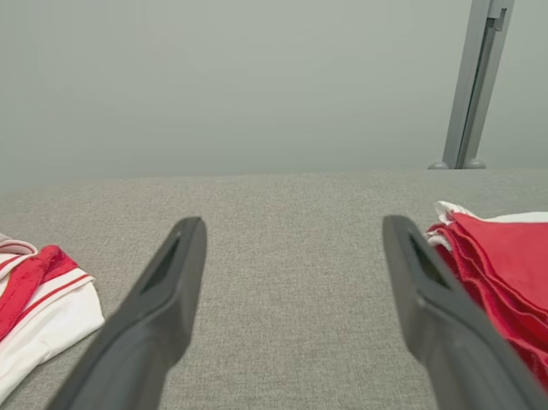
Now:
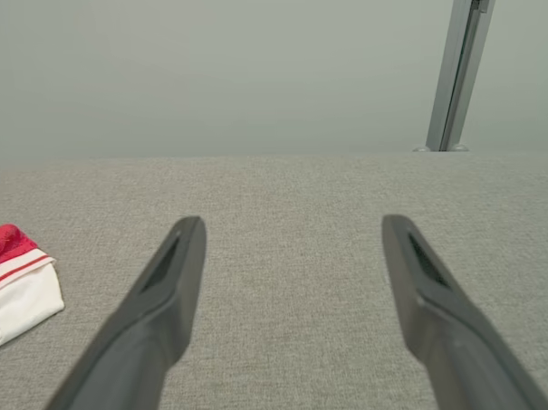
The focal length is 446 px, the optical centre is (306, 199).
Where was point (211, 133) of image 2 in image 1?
[232, 150]
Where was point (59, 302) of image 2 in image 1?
[100, 319]
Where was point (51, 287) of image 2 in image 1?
[92, 305]
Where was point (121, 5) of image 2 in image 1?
[147, 30]
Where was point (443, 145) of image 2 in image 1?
[460, 161]
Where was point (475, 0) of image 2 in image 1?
[490, 19]
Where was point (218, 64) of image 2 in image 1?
[239, 84]
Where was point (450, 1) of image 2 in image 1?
[466, 18]
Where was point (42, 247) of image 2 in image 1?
[81, 266]
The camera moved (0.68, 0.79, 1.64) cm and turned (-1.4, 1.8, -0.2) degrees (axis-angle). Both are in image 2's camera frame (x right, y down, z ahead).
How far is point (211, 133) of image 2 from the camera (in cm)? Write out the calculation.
Match in image 1: (232, 150)
Lens distortion: small
Without the rotation = (232, 150) rotated by (1.4, -1.8, 0.2) degrees = (217, 138)
Shift in x = 217 - 211 = 6 px, too small to triangulate
Depth ≈ 75.0 cm
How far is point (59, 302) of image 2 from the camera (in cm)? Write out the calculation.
Match in image 1: (100, 319)
Lens distortion: small
Without the rotation = (100, 319) rotated by (1.4, -1.8, 0.2) degrees = (84, 308)
Shift in x = 84 - 59 = 25 px
Pixels from centre = 84 - 306 = -222 px
Depth = (focal length * move right - pixels from centre * move ahead) / shift = (446 * 0.68 - (-222) * 1.64) / 25 = (303.28 - (-364.08)) / 25 = 667.36 / 25 = 26.7 cm
